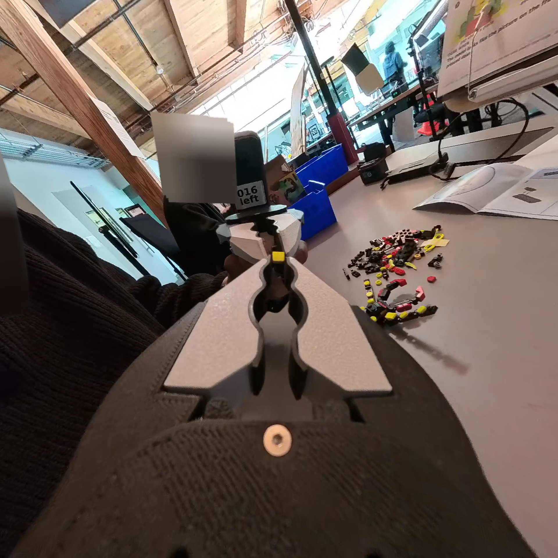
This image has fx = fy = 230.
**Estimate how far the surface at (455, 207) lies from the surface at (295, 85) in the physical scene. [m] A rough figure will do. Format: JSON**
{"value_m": 1.41}

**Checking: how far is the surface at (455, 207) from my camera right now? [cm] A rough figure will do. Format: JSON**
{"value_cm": 38}

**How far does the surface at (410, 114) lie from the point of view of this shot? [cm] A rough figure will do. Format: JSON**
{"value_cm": 298}

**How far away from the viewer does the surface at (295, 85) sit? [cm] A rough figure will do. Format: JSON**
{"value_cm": 135}

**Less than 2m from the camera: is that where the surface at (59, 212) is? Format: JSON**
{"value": false}

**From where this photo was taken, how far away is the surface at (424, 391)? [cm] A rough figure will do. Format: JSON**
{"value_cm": 6}

